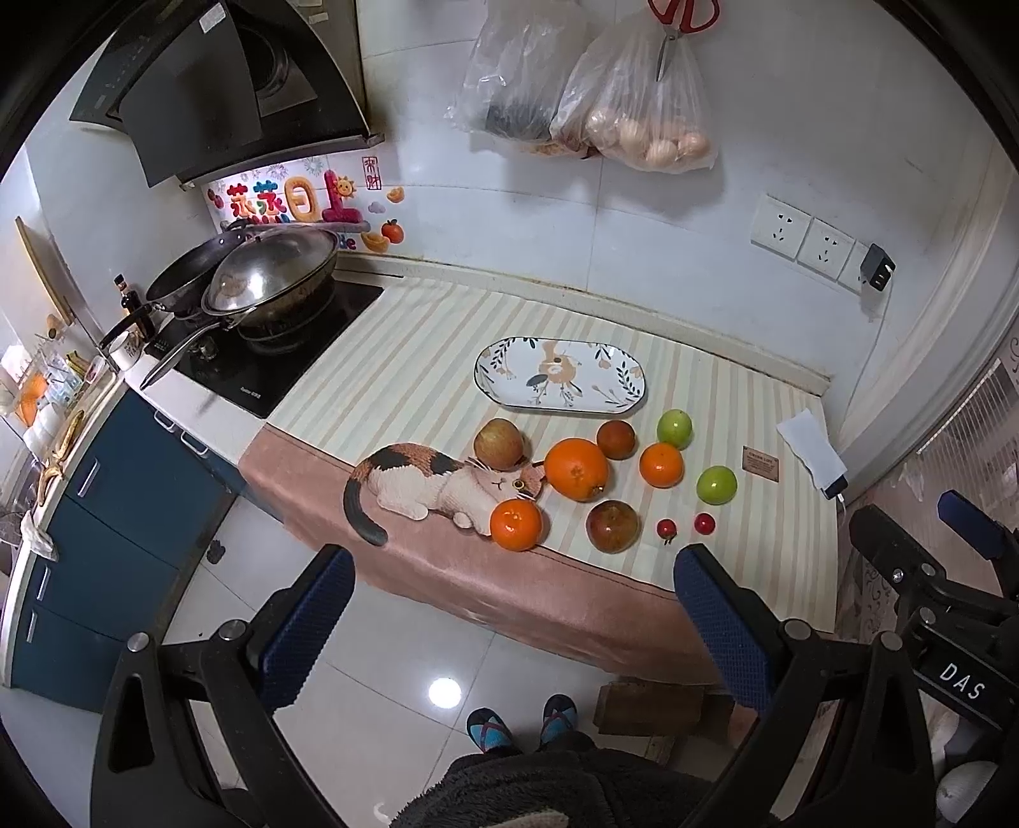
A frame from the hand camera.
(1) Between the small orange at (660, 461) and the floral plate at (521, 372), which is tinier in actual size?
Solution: the small orange
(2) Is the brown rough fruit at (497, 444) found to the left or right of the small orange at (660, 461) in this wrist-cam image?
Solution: left
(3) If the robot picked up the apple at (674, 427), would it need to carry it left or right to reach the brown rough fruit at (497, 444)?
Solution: left
